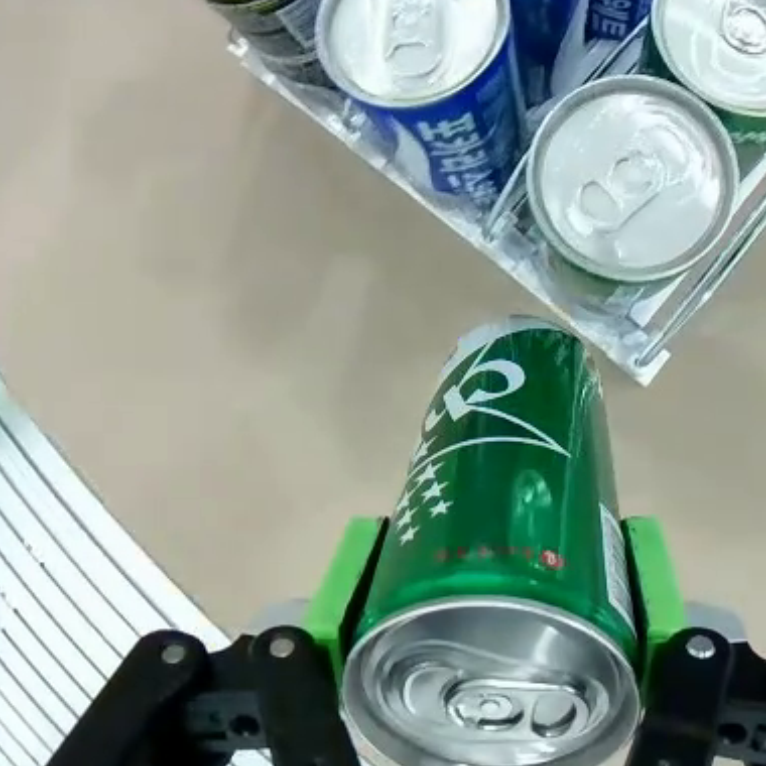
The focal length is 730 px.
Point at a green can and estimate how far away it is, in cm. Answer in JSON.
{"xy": [486, 680], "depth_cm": 10.3}
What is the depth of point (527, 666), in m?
0.102
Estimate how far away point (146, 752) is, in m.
0.084
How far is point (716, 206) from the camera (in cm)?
17.2
